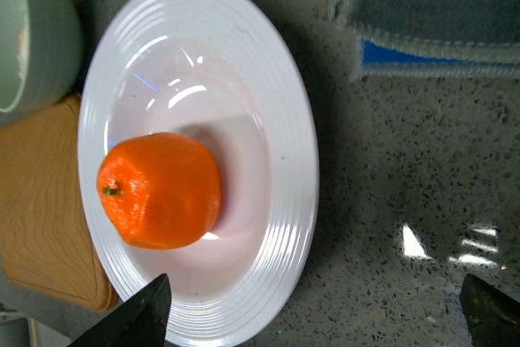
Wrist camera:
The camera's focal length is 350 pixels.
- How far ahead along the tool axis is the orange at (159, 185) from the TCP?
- Roughly 3.6 inches ahead of the tips.
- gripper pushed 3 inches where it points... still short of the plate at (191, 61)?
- yes
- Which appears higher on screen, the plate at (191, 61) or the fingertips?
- In the image, the plate at (191, 61) appears higher than the fingertips.
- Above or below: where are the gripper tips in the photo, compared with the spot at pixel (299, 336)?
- In the photo, the gripper tips are above the spot at pixel (299, 336).
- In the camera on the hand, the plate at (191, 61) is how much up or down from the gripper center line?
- Shift 1.5 inches up to line up.
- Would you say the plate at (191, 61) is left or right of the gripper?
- Left!
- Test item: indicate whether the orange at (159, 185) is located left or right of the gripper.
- It's left for the orange at (159, 185).
